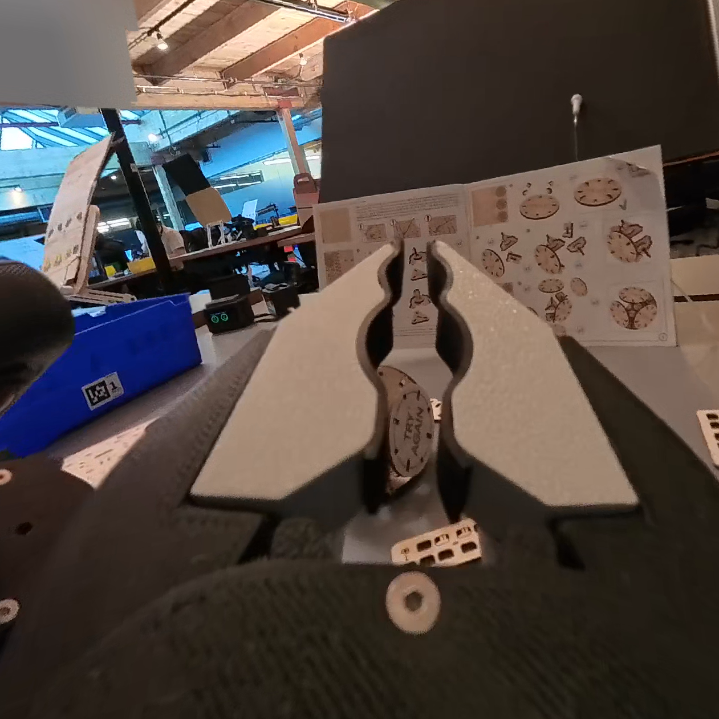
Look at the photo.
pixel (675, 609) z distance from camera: 54 millimeters.
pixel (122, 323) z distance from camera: 597 millimeters.
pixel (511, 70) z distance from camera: 423 millimeters.
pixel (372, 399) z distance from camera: 82 millimeters.
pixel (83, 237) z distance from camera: 1240 millimeters.
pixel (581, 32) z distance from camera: 377 millimeters.
